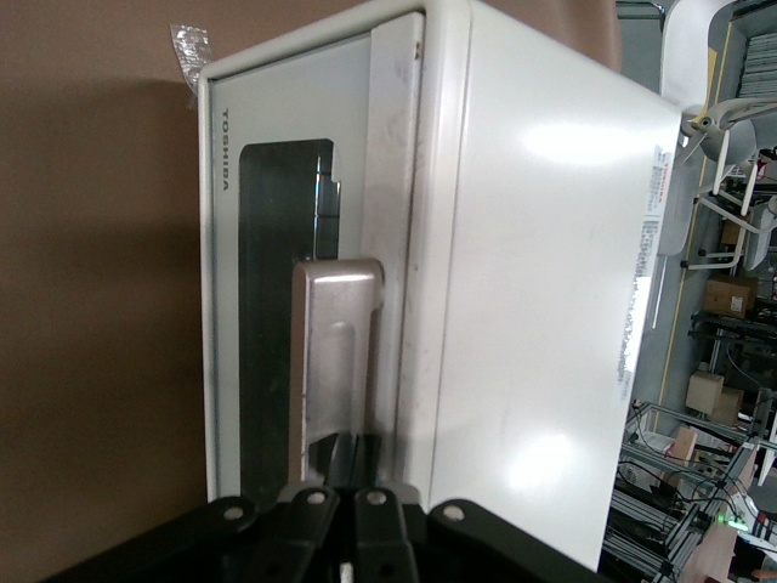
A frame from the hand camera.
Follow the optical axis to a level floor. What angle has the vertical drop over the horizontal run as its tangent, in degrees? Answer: 47°
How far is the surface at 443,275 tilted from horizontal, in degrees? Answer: 6°
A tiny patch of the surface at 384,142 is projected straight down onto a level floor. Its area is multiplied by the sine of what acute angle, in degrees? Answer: 2°
